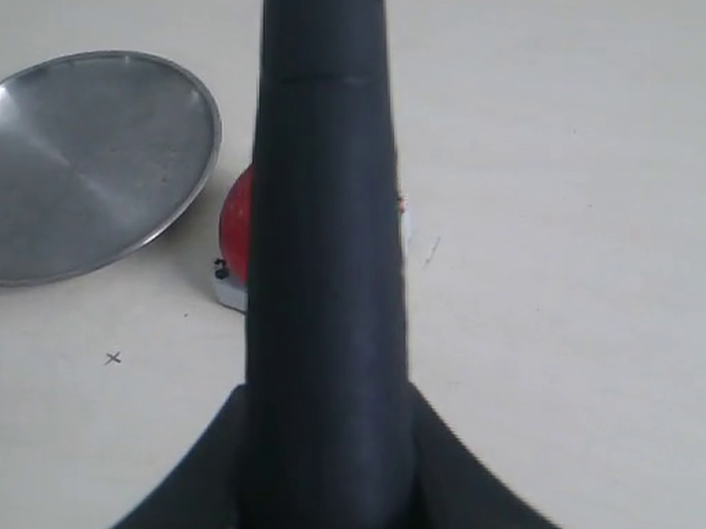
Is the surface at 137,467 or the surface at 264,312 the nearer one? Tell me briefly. The surface at 264,312 is the nearer one.
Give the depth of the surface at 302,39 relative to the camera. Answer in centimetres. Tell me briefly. It's 8.3 centimeters away.
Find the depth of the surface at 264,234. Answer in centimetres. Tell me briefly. 8.2 centimeters, roughly.
